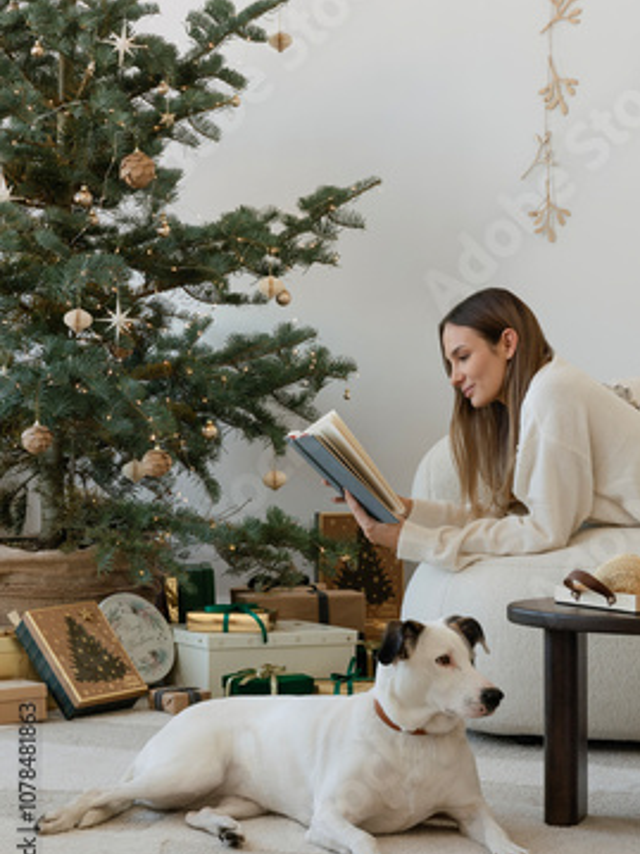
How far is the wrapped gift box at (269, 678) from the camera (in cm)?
307.8
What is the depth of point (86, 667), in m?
3.217
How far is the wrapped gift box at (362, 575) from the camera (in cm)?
412.1
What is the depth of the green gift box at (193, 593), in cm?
377.9
